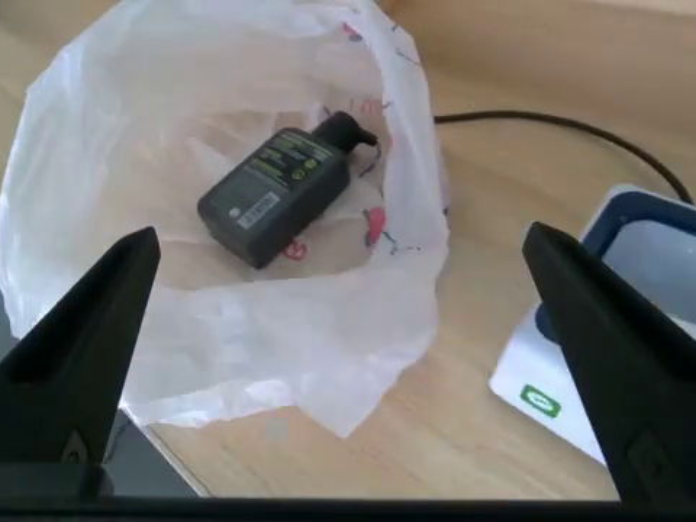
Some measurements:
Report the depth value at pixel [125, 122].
31.6 centimeters

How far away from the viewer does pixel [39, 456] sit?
6.5 centimeters

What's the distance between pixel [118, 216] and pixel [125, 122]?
6.9 centimeters

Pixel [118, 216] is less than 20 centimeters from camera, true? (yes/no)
no

